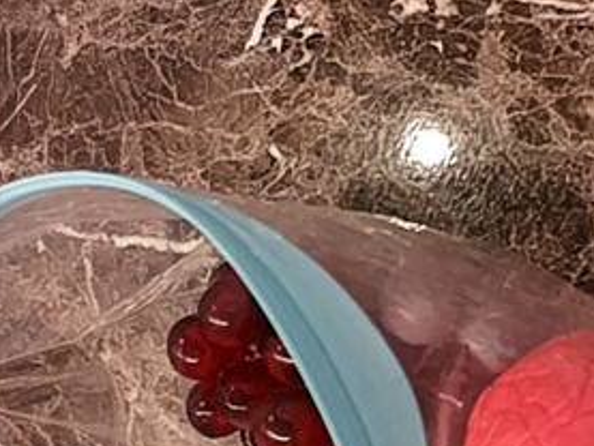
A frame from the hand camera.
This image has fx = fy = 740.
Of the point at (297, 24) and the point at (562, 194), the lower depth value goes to the point at (562, 194).
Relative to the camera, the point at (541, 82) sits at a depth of 24.5 cm.
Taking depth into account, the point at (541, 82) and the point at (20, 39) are 32.2 cm apart.
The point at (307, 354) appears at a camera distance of 9.5 cm.
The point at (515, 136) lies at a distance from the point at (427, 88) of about 4.0 cm.
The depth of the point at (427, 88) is 27.0 cm.
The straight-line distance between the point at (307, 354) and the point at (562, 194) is 17.1 cm.
